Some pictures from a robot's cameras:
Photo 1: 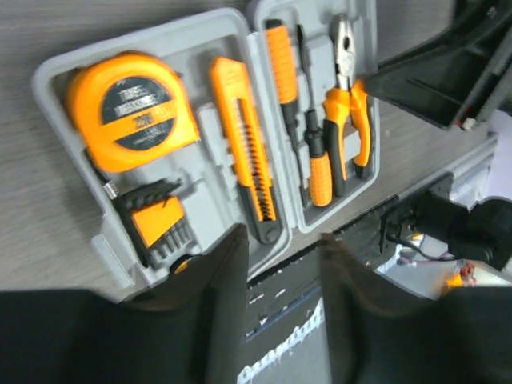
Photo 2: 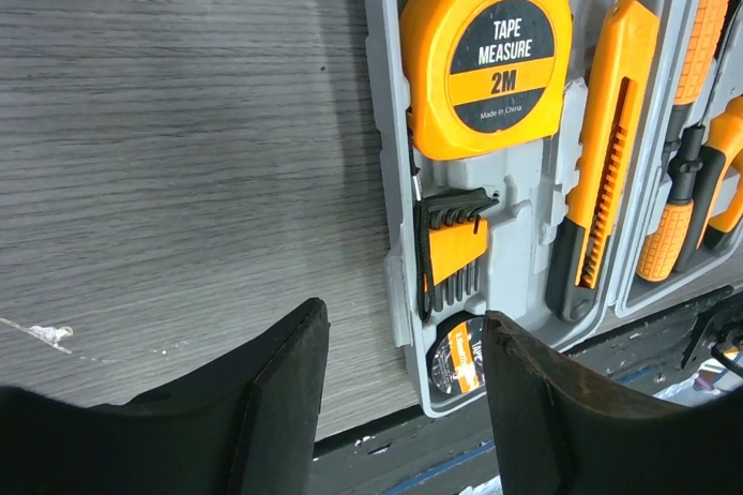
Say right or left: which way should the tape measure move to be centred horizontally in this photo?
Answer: left
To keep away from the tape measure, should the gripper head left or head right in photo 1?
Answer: right
